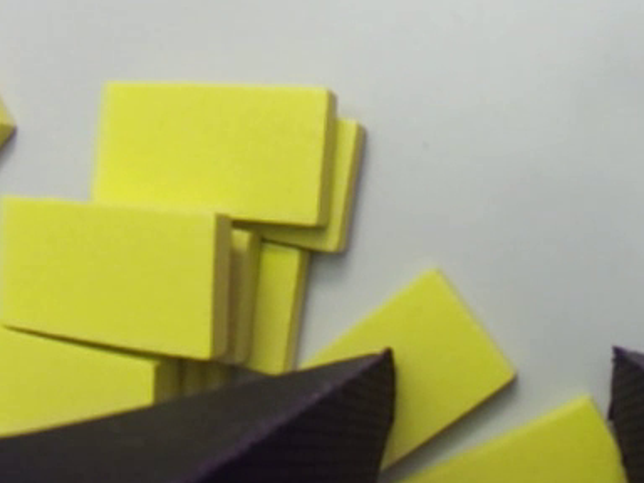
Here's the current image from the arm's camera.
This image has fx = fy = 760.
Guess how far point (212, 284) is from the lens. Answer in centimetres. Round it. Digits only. 11
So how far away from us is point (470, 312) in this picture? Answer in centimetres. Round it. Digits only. 12
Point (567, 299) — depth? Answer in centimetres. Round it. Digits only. 11
